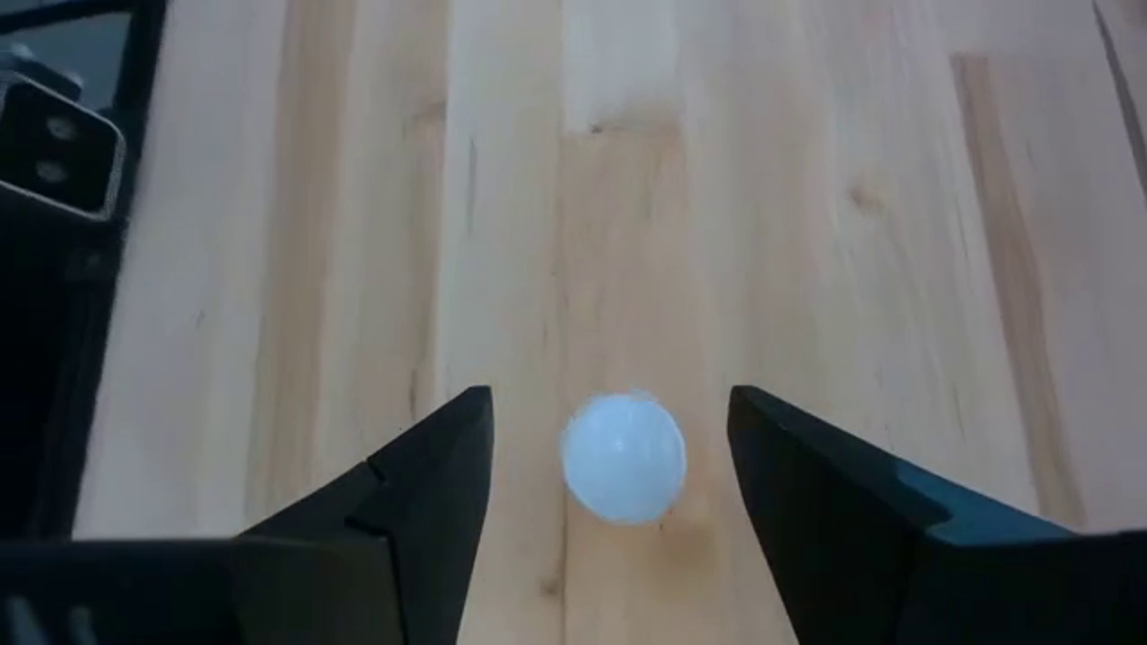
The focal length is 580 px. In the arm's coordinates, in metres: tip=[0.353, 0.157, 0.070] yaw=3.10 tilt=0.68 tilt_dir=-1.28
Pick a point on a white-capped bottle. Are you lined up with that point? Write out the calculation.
White-capped bottle: pixel (624, 459)
Where the gripper would land, going straight down: (637, 421)
Offset right in the image: about -0.003 m
Offset up in the image: about -0.007 m
Image right, in the arm's axes = (cos(yaw), sin(yaw)) = (cos(3.10), sin(3.10)) = (-0.999, 0.042)
Image up, in the arm's axes = (-sin(yaw), cos(yaw)) = (-0.042, -0.999)
Move = offset right * image right + offset up * image up = -0.003 * (-0.999, 0.042) + (-0.007) * (-0.042, -0.999) = (0.003, 0.007) m
New position = tip + move = (0.353, 0.157) + (0.003, 0.007) = (0.356, 0.164) m
Distance to move = sqrt(0.003^2 + 0.007^2) = 0.008 m
Lined up (within 0.02 m)? 0.008 < 0.02, so yes
